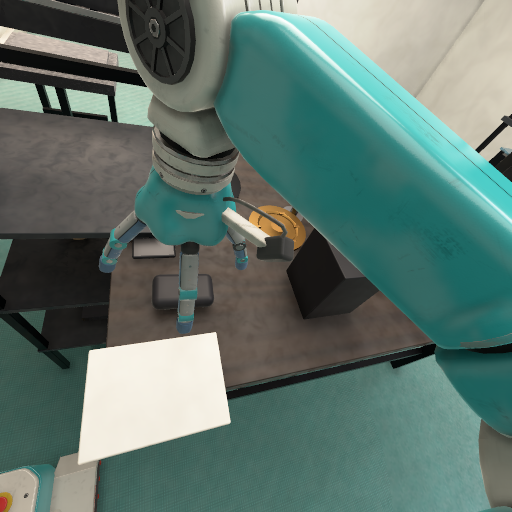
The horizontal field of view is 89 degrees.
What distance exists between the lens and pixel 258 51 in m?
0.100

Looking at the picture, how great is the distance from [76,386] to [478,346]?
3.930 feet

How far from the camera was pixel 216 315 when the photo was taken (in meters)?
0.449

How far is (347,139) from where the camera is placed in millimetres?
98

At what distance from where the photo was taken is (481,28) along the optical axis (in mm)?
3286

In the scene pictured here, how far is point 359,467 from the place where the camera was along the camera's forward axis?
40.76 inches

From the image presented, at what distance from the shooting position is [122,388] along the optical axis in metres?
0.348

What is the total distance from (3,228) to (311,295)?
0.510 meters

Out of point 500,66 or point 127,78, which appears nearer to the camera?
point 127,78

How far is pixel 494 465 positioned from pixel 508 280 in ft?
0.316

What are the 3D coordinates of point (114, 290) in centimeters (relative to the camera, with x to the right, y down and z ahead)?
(-23.1, 5.6, 42.7)

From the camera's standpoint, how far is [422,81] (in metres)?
3.947

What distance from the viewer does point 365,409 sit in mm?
1175

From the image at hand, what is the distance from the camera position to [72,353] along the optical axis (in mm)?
1000

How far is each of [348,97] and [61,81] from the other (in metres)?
1.665

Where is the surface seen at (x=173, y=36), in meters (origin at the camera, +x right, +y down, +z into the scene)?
(-0.035, -0.094, 0.112)

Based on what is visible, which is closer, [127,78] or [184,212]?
[184,212]

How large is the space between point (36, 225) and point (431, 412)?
166.0 centimetres

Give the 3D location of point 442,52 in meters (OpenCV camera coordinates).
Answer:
(2.612, -2.850, 3.662)

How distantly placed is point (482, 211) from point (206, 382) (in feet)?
1.254

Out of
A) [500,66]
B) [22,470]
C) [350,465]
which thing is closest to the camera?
[22,470]

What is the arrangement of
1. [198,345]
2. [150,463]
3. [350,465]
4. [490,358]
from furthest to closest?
[350,465], [150,463], [198,345], [490,358]

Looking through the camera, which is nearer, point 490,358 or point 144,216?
point 490,358
